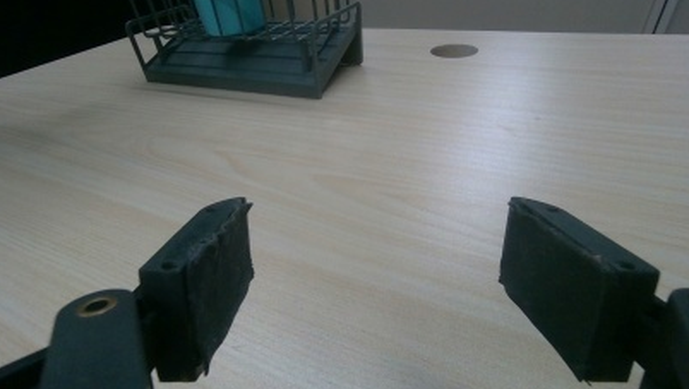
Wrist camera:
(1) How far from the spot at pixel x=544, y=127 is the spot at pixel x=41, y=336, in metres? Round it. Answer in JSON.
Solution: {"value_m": 0.32}
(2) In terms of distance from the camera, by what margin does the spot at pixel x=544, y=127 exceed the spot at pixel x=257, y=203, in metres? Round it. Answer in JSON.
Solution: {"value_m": 0.04}
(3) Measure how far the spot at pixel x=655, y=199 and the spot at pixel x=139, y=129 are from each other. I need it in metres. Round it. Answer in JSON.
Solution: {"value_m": 0.38}
